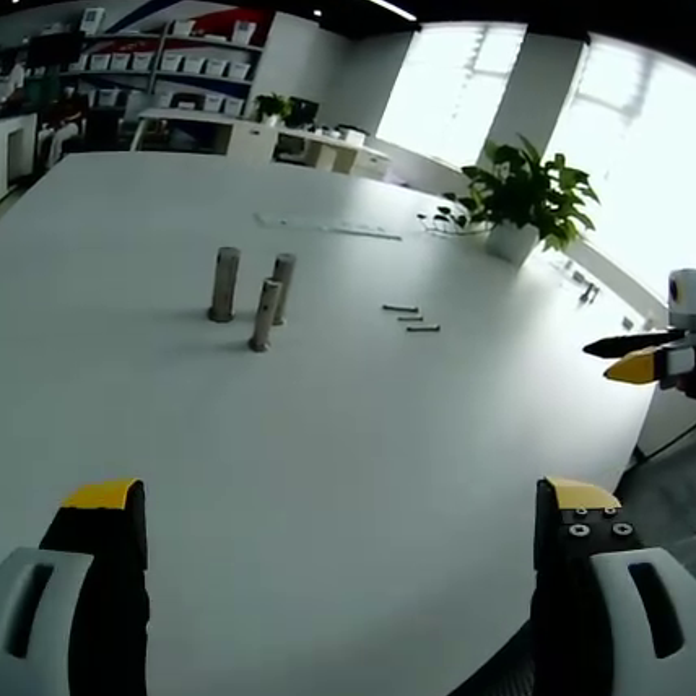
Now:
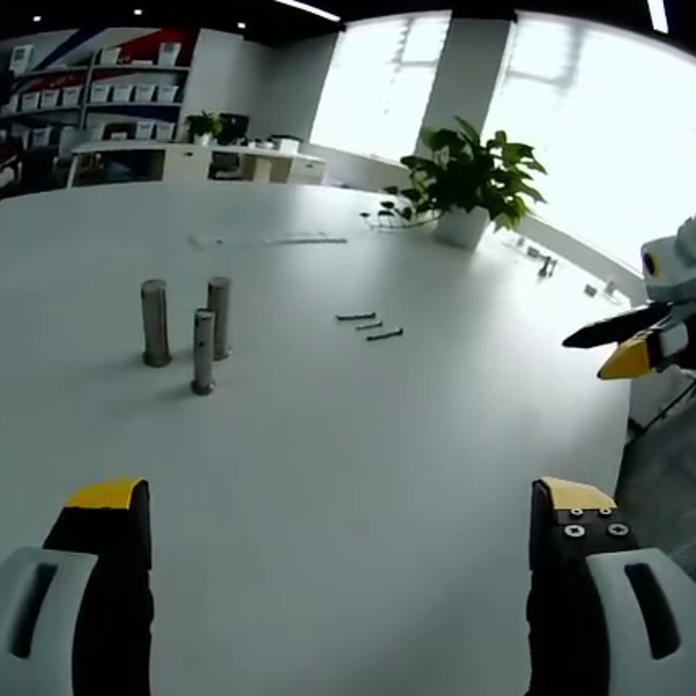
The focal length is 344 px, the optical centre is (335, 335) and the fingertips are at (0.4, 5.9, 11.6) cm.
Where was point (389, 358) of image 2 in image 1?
[425, 351]
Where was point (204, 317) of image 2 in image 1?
[272, 285]
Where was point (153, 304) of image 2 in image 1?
[226, 269]
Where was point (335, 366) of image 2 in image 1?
[376, 351]
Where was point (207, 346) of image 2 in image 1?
[270, 310]
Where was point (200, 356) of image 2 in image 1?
[262, 319]
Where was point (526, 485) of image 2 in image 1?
[530, 488]
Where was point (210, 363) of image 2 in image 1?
[269, 326]
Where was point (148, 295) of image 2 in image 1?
[223, 259]
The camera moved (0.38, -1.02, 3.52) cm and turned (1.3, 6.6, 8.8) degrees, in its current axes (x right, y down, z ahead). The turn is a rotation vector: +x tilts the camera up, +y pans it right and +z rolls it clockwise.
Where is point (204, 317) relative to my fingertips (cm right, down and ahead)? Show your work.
Match in image 1: (272, 285)
Lens distortion: too large to triangulate
Depth ≈ 20.6 cm
Right of the camera ≈ -8.3 cm
Down from the camera ≈ -1.1 cm
From the fingertips = (right, down, depth) - fingertips = (-8.3, -1.1, 20.6) - (0.4, 5.9, 11.6) = (-8.7, -7.0, 9.0) cm
Would closing now pinch that exact spot? no
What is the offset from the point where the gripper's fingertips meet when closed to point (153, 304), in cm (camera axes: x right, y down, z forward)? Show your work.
Match in image 1: (226, 269)
Lens distortion: too large to triangulate
Depth ≈ 21.9 cm
Right of the camera ≈ -12.9 cm
Down from the camera ≈ -2.2 cm
From the fingertips = (right, down, depth) - fingertips = (-12.9, -2.2, 21.9) - (0.4, 5.9, 11.6) = (-13.3, -8.1, 10.3) cm
Would closing now pinch that exact spot? no
